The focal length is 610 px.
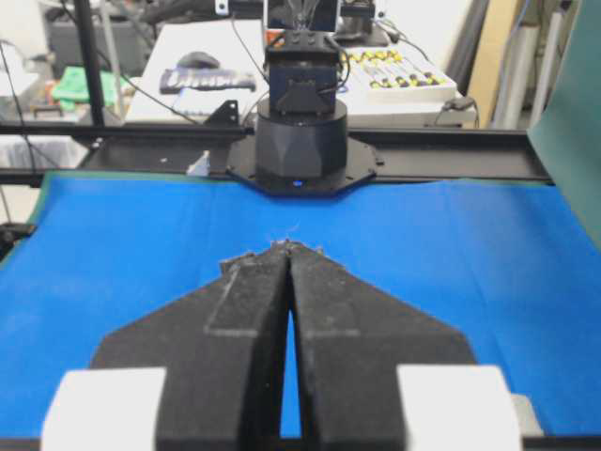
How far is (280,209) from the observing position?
29.74 inches

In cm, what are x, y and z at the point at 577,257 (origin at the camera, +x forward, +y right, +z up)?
(69.2, 32.0, -2.7)

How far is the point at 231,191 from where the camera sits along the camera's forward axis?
0.79 metres

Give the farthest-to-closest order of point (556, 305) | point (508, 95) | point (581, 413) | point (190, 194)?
point (508, 95) > point (190, 194) > point (556, 305) > point (581, 413)

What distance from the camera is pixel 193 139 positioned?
0.94 m

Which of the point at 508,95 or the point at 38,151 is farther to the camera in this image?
the point at 508,95

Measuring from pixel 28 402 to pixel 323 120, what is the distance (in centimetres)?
46.6

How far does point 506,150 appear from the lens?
940 millimetres

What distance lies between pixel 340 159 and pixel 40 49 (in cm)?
264.4

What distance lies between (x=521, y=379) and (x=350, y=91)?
2.545 ft

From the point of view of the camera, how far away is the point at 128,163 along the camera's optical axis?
2.825 feet

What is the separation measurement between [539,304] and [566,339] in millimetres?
52

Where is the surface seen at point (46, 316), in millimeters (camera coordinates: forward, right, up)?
(568, -233, -76)

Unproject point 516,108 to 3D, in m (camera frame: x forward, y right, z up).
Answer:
(2.726, 0.981, 0.562)

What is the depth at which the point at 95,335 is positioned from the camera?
0.55 metres

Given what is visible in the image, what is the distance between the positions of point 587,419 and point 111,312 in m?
0.42

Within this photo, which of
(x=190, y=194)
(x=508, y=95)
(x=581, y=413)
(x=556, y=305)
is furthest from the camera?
(x=508, y=95)

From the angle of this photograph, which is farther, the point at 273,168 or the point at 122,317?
the point at 273,168

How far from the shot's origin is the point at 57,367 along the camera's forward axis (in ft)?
1.68

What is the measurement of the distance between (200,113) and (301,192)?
493mm

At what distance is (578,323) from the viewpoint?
0.59 metres

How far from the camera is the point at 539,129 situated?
87.7cm
